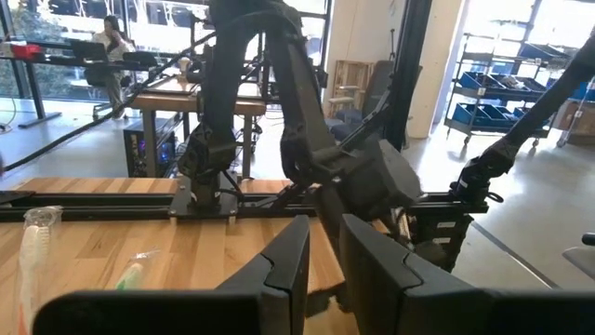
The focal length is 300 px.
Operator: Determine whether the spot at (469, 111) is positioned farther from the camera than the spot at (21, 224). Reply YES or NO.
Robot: YES
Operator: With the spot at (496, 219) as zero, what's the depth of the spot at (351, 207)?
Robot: Estimated -2.266 m.
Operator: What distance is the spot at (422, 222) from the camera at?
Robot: 0.685 m.
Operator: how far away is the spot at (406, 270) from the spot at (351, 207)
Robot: Somewhere around 0.303 m.
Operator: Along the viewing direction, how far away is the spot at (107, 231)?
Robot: Roughly 0.520 m from the viewpoint.
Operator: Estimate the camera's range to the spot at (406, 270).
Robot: I'd estimate 0.066 m.
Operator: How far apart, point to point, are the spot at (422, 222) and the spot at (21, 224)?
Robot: Estimated: 0.780 m.
